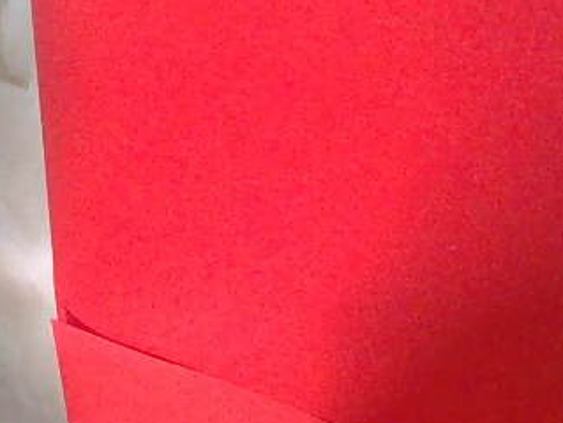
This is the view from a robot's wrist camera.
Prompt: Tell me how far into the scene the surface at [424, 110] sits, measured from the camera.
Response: About 7.0 centimetres.

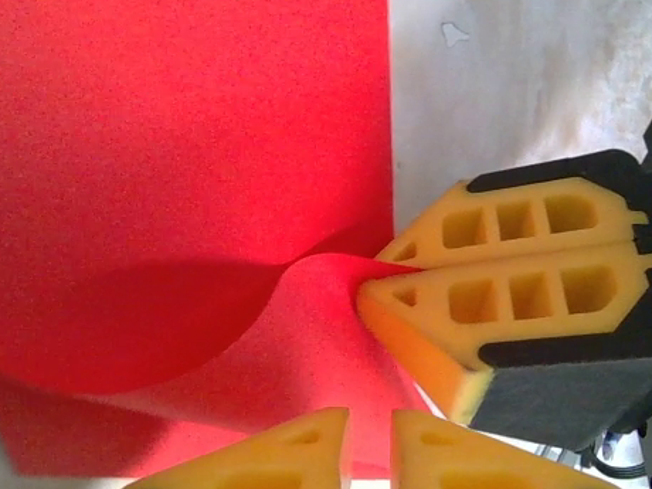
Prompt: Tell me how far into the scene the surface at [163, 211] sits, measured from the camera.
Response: About 9.5 centimetres.

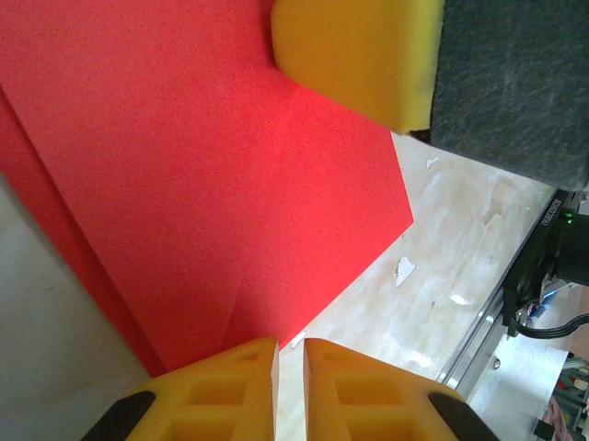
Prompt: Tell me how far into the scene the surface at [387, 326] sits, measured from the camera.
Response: About 15.7 centimetres.

